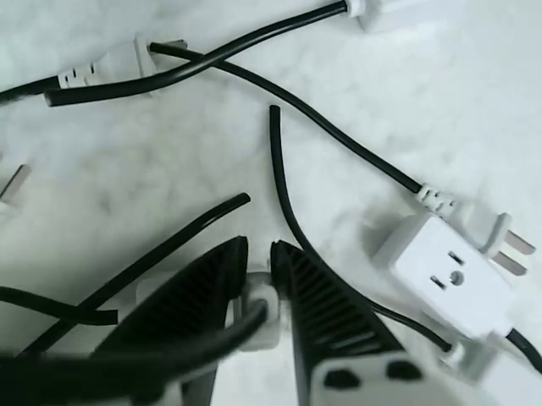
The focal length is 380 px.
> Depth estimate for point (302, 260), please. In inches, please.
approximately 4.8 in
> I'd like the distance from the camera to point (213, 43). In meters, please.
approximately 0.161 m
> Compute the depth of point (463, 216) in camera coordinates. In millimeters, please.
approximately 156 mm
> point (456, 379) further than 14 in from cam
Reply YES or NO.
NO
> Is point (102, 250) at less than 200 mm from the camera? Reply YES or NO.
YES
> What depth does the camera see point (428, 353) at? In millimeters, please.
approximately 157 mm
